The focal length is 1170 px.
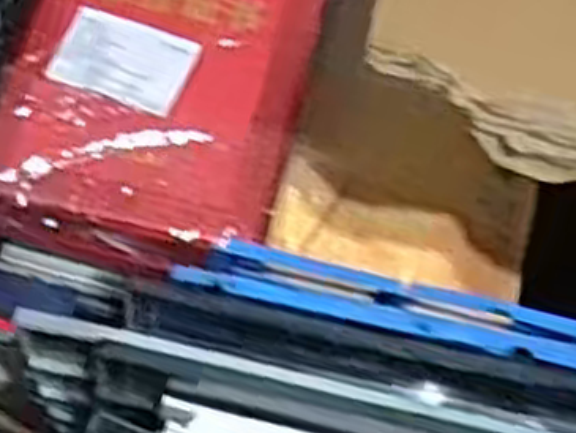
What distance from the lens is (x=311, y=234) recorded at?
25.52 inches

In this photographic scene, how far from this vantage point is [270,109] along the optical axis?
61.6cm

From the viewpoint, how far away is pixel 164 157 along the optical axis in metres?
0.591

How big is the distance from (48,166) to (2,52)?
0.280 ft

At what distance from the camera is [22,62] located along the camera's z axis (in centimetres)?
61.8

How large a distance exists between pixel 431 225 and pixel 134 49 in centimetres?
19.2

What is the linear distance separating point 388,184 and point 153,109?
0.485 ft

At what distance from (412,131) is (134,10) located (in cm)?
16.9

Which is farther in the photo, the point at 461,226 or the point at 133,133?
the point at 461,226

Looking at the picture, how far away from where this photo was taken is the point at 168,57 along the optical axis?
0.617 meters

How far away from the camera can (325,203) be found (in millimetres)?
655

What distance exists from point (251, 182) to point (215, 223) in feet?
0.098

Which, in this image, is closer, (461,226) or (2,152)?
(2,152)

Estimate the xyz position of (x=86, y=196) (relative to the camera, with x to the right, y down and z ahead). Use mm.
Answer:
(-101, -10, 580)

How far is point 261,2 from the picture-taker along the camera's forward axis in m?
0.639

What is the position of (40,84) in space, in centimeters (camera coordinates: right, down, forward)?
(-13.1, -7.0, 60.9)

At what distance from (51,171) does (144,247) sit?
6.1cm

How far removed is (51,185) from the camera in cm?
57.9

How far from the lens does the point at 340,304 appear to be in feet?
1.566

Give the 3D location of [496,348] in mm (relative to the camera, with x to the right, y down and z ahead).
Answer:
(80, 51, 467)
